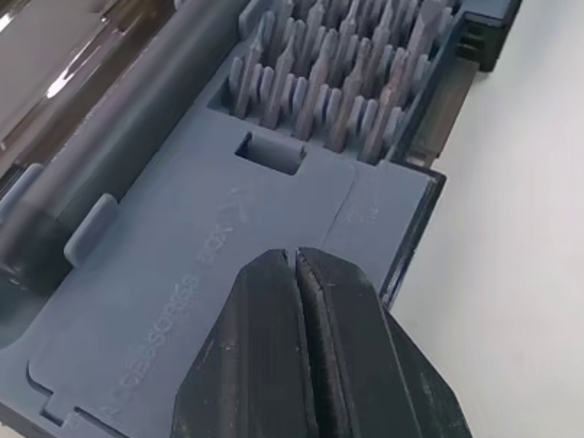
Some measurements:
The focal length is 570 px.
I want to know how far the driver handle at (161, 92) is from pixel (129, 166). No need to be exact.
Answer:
2 cm
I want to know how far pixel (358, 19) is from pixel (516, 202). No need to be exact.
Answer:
5 cm
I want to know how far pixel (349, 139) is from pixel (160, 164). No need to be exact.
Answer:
4 cm
